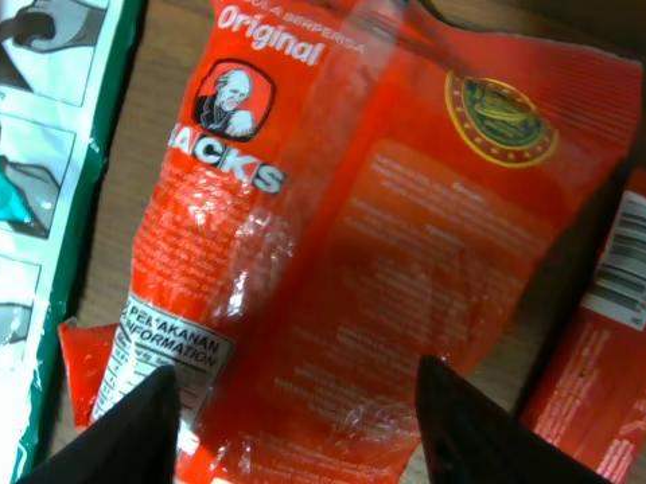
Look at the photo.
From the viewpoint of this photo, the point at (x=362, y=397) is 0.100 meters away.
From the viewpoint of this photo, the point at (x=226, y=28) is 0.093 meters away.
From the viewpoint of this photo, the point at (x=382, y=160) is 0.094 meters away.
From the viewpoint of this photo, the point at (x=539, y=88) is 0.115 meters away.
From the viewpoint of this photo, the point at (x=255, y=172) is 0.091 meters away.
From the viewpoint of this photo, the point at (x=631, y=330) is 0.116 meters away.
